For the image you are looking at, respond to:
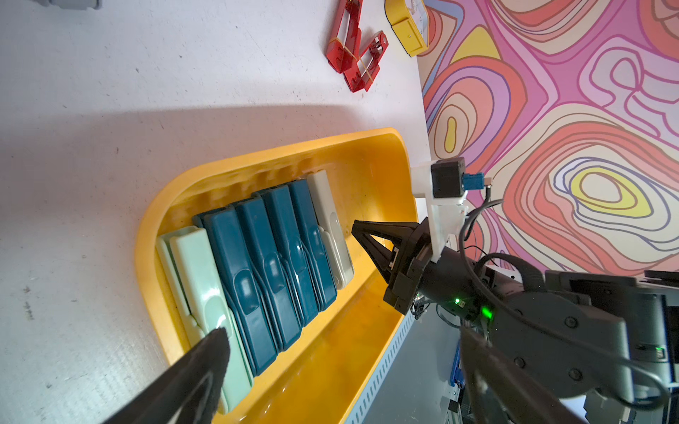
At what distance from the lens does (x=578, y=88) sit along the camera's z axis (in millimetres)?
513

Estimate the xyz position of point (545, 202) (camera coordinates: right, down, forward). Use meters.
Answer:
(0.525, -0.014, 0.607)

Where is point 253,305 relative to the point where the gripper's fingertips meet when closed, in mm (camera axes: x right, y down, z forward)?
(-72, 25, 102)

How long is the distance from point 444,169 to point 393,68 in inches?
14.89

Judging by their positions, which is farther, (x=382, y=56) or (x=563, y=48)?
(x=563, y=48)

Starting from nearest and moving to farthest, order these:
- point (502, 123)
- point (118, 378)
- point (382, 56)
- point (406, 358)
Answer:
point (118, 378)
point (382, 56)
point (406, 358)
point (502, 123)

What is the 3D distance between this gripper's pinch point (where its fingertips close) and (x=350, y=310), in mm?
266

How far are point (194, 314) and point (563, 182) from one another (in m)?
0.774

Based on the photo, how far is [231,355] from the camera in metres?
0.184

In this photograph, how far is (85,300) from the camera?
148 millimetres

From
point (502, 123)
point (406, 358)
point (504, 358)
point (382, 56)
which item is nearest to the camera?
point (504, 358)

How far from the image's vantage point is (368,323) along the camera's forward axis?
0.324 metres

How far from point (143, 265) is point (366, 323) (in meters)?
0.276

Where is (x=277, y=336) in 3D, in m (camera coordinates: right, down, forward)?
(-0.057, 0.109, 0.217)

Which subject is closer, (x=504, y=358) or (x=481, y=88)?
(x=504, y=358)

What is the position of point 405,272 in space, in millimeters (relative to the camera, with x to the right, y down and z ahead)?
(68, 63, 249)

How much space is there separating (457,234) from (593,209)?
0.578m

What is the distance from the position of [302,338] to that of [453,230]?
0.672 ft

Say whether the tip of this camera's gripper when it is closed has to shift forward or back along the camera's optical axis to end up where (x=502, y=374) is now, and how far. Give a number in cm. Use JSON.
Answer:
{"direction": "back", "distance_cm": 2.5}

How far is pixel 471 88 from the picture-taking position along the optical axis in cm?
62.4

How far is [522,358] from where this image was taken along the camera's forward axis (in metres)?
0.153

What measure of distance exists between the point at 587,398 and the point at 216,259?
0.833 feet

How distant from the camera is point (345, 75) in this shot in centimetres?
35.8

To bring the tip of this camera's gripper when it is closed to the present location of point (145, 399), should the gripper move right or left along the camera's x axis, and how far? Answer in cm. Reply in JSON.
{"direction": "left", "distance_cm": 5.1}

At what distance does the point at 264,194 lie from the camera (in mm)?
217

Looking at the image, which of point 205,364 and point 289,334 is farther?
point 289,334

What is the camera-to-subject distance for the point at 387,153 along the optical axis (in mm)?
370
